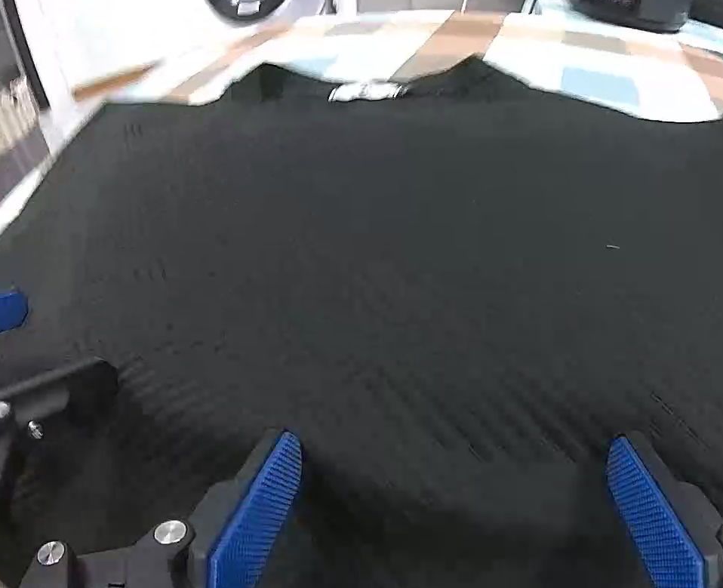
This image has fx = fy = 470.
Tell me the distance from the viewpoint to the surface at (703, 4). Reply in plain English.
From where the picture was taken, the surface at (703, 4) is about 28.9in away.

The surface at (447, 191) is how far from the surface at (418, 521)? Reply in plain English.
The Euclidean distance from the surface at (418, 521) to the surface at (447, 191) measures 5.3in.

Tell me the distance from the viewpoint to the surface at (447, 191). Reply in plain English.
Looking through the camera, the surface at (447, 191) is about 7.4in away.

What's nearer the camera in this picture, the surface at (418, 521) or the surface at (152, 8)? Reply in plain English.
Of the surface at (418, 521) and the surface at (152, 8), the lower depth value goes to the surface at (418, 521).

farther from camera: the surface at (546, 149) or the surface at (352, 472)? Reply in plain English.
Looking at the surface at (546, 149) and the surface at (352, 472), the one further back is the surface at (546, 149).

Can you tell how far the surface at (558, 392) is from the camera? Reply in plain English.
Along the camera's viewing axis, the surface at (558, 392) is 4.7in out.

